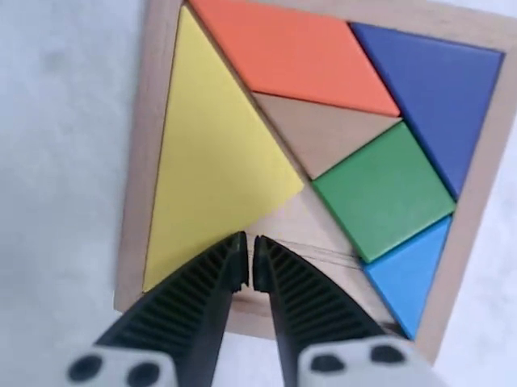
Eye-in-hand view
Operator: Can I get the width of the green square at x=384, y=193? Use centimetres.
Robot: Width-wise, the green square at x=384, y=193 comes in at 3.6 centimetres.
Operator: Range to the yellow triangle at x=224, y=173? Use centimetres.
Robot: The distance from the camera to the yellow triangle at x=224, y=173 is 12.7 centimetres.
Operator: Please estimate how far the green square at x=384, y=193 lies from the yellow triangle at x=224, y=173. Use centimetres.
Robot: A straight line from the green square at x=384, y=193 to the yellow triangle at x=224, y=173 would be 5.5 centimetres long.
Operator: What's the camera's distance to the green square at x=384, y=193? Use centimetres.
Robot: From the viewpoint of this photo, the green square at x=384, y=193 is 12.4 centimetres away.
